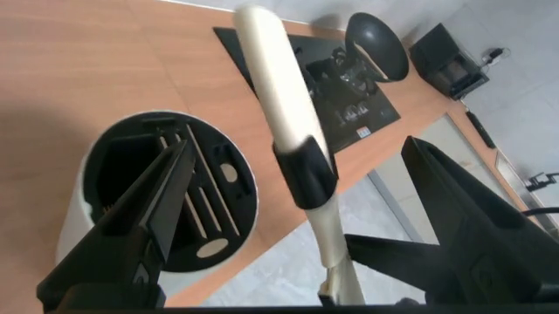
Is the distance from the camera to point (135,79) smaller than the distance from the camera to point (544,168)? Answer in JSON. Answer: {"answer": true}
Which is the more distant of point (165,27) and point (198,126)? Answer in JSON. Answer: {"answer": "point (165,27)"}
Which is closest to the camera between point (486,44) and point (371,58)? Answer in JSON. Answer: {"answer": "point (371,58)"}
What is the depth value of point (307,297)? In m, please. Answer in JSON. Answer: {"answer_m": 1.525}
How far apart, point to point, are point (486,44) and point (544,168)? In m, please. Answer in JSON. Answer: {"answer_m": 0.803}
